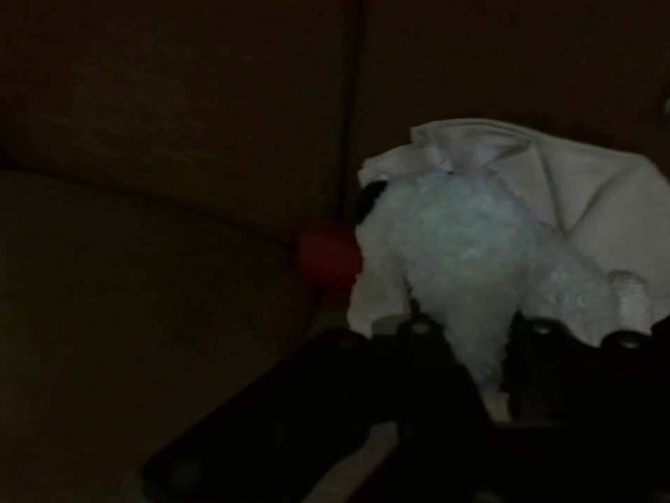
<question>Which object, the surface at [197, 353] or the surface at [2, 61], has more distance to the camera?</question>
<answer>The surface at [2, 61].</answer>
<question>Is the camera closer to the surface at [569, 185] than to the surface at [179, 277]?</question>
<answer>Yes.</answer>
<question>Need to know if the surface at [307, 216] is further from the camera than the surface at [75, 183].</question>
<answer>No.</answer>
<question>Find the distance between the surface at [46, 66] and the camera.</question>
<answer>Around 58.1 cm.</answer>
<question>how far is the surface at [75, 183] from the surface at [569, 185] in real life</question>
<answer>Around 59.8 cm.</answer>
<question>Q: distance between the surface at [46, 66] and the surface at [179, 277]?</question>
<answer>Around 27.7 cm.</answer>
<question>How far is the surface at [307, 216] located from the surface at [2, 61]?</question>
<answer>Around 39.2 cm.</answer>
